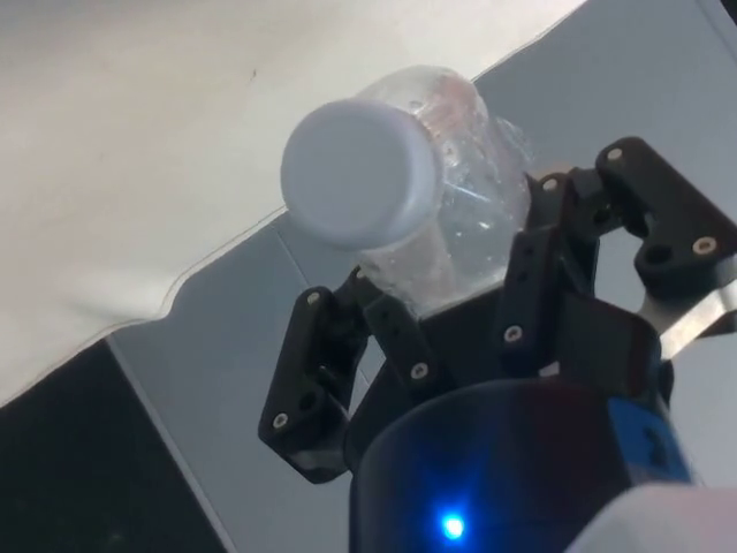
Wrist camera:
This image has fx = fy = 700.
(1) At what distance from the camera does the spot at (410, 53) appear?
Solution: 44.1 centimetres
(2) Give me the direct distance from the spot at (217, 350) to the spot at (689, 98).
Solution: 87.9 centimetres
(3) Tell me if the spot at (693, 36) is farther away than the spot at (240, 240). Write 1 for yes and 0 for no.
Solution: 1
